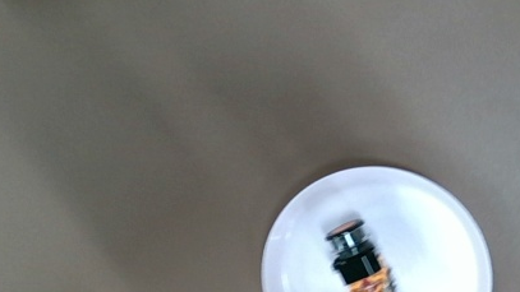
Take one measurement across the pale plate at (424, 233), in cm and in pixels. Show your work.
Actual size ≈ 18.7 cm
Opposite edges: (262, 277), (491, 277)
Apparent size = 491 - 262 = 229 px
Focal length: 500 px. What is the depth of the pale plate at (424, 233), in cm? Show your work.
Distance from the camera = focal length * actual size / apparent size = 500 * 18.7 / 229 = 40.8 cm
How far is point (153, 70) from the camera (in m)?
0.42
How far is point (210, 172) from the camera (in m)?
0.43
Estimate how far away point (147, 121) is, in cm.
43.1
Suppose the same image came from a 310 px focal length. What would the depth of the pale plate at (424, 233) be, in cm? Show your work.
Distance from the camera = focal length * actual size / apparent size = 310 * 18.7 / 229 = 25.3 cm
